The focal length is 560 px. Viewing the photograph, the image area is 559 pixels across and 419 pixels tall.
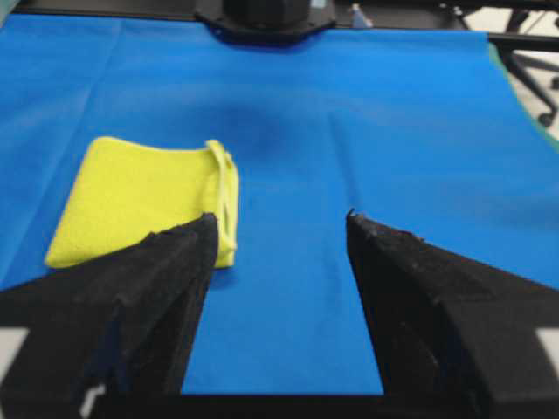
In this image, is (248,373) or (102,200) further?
(102,200)

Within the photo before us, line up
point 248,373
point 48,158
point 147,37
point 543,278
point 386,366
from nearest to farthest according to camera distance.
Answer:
point 386,366, point 248,373, point 543,278, point 48,158, point 147,37

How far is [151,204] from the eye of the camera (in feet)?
1.56

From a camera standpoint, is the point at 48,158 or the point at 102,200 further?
the point at 48,158

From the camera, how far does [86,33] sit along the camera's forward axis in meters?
0.74

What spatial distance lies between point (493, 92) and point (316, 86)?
0.723ft

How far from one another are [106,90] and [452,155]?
390 millimetres

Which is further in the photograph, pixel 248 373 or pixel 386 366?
pixel 248 373

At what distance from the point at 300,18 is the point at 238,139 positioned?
277 mm

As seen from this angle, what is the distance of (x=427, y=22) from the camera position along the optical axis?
0.85 meters

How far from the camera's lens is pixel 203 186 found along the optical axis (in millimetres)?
491

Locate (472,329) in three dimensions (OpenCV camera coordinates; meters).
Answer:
(0.032, 0.020, 0.088)

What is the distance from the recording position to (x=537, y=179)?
55.5 centimetres

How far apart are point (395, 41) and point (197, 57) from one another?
27.5 cm

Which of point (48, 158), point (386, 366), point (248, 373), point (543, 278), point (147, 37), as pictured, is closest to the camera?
point (386, 366)

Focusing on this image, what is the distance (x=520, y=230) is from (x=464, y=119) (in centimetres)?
18.2

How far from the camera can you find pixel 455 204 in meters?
0.52

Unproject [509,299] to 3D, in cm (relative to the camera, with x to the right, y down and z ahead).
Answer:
(4.0, 1.6, 9.3)

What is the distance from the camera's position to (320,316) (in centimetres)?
41.7

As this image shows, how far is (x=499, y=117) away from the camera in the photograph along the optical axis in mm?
641

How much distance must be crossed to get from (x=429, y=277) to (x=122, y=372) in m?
0.06

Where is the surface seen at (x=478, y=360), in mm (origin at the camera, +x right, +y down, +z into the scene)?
(33, 24, 86)

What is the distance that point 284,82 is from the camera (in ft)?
2.21
